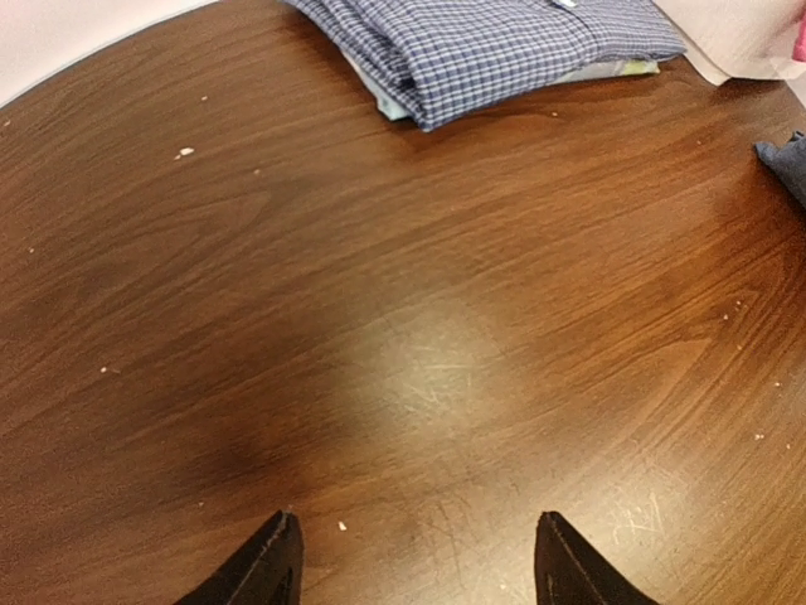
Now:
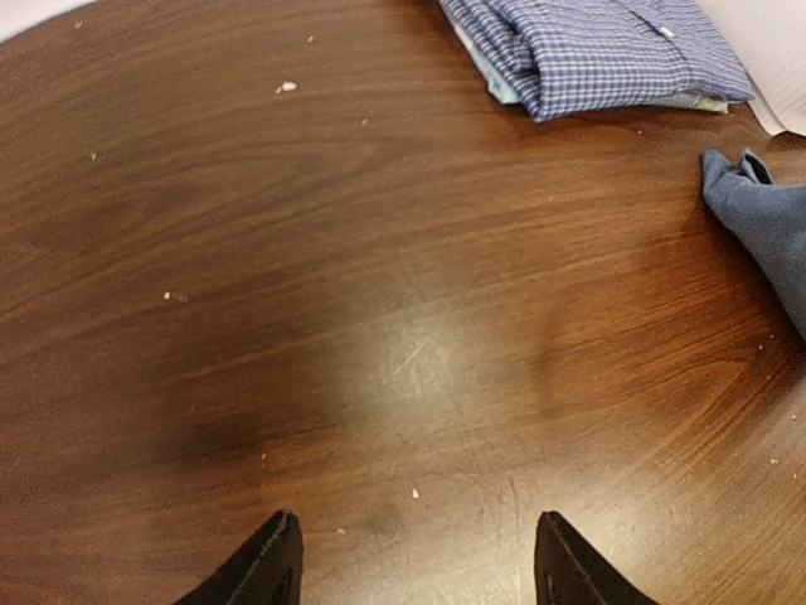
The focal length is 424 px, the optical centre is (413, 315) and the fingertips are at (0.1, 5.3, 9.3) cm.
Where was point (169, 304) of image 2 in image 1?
[107, 377]
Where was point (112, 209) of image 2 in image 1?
[50, 298]
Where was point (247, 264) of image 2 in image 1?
[164, 331]
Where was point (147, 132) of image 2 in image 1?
[72, 221]
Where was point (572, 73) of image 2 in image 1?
[451, 74]
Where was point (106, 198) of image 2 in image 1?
[43, 289]
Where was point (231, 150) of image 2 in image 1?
[140, 225]
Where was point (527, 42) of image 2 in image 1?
[400, 53]
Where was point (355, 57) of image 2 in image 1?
[248, 106]
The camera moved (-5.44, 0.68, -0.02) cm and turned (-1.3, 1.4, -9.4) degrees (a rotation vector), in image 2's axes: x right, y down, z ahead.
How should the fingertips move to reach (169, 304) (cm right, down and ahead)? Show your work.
Match in image 1: (107, 377)
Lens distortion: too large to triangulate
Depth ≈ 18.2 cm
Right of the camera ≈ -11.8 cm
Down from the camera ≈ -0.5 cm
Offset = (right, down, depth) - fingertips = (-11.8, -0.5, 18.2) - (0.1, 5.3, 9.3) = (-11.9, -5.8, 8.9) cm
Between the fingers? no
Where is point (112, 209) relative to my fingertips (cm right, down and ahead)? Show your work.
Match in image 1: (50, 298)
Lens distortion: too large to triangulate
Depth ≈ 18.6 cm
Right of the camera ≈ -16.4 cm
Down from the camera ≈ -5.7 cm
Offset = (right, down, depth) - fingertips = (-16.4, -5.7, 18.6) - (0.1, 5.3, 9.3) = (-16.5, -11.0, 9.3) cm
Between the fingers? no
